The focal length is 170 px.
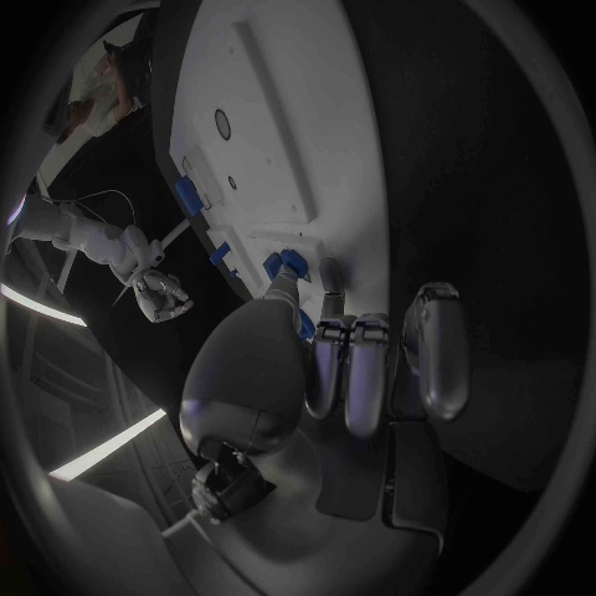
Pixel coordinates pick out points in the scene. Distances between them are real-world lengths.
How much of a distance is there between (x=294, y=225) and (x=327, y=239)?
0.110ft

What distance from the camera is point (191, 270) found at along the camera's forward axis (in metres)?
1.423

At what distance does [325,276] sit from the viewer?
0.130 m

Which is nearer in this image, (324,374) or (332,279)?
(324,374)

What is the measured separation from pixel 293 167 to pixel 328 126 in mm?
30

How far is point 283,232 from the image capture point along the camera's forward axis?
15.8cm

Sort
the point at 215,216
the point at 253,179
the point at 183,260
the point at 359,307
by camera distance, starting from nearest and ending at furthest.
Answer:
the point at 253,179, the point at 359,307, the point at 215,216, the point at 183,260

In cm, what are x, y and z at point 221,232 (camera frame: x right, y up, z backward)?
(-13.6, 9.2, -26.4)

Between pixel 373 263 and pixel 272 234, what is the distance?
0.352 feet

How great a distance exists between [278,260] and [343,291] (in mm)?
75

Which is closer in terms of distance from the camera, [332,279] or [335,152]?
[335,152]

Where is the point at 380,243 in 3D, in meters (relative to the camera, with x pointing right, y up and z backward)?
(0.048, 0.026, -0.092)

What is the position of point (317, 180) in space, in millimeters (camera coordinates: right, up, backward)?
(10, 59, -95)

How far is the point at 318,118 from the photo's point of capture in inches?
2.65

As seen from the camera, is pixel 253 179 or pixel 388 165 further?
pixel 253 179

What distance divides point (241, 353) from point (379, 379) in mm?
56

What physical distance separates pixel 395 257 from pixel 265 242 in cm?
13.3

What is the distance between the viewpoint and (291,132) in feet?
0.267

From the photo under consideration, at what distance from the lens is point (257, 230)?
0.193 m

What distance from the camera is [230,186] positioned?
0.508 ft

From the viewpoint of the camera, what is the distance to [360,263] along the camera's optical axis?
0.113 metres

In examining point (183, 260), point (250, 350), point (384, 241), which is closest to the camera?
point (250, 350)

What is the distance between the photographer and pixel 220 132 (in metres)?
0.106
